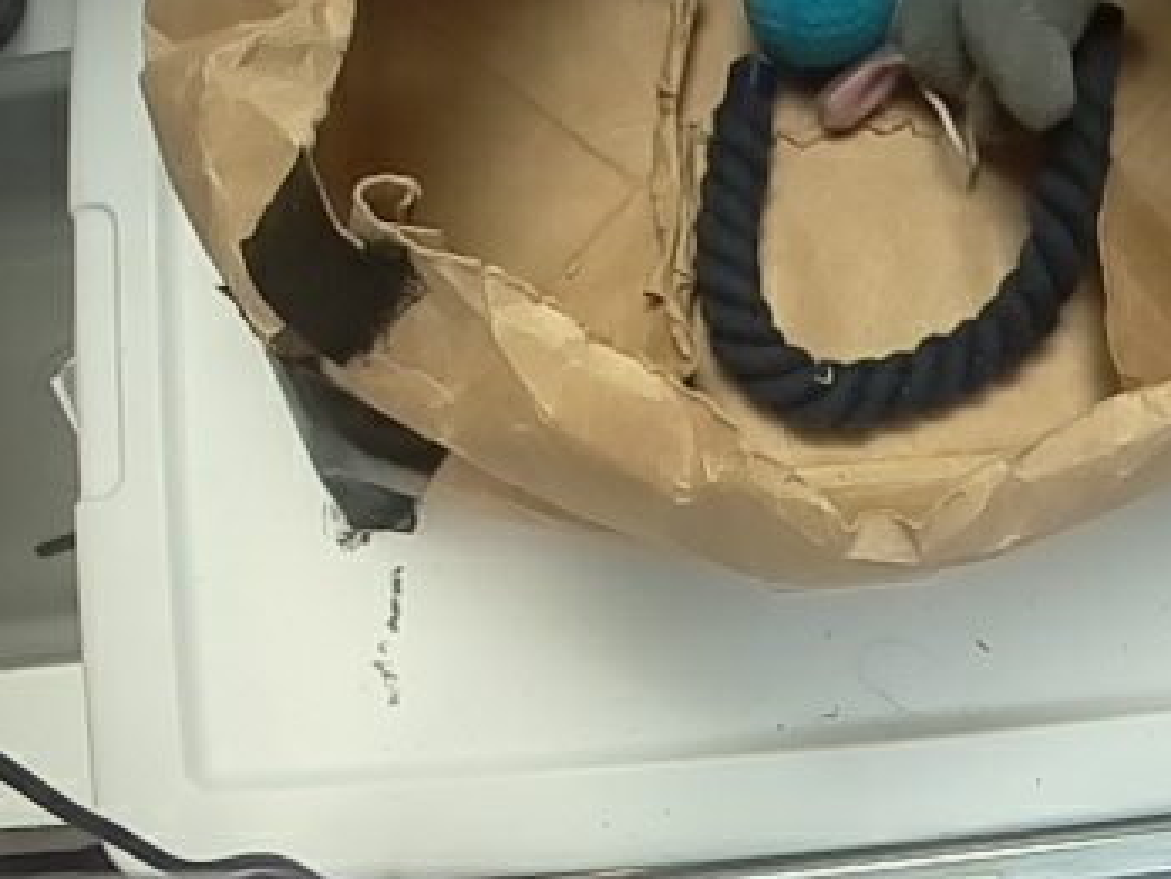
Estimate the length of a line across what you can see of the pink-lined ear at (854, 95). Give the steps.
Real size ~ 2.7 cm
Edge pixels: (823, 127), (899, 50)
Size in pixels = sqrt((899 - 823)**2 + (127 - 50)**2) = 108 px
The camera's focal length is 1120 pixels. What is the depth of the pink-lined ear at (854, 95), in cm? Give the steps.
Distance = focal length * real size / size in pixels = 1120 * 2.7 / 108 = 28.0 cm
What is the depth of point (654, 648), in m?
0.291
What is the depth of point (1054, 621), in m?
0.288
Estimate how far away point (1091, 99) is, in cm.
27.0
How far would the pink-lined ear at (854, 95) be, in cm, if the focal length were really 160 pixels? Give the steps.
Distance = focal length * real size / size in pixels = 160 * 2.7 / 108 = 4.0 cm
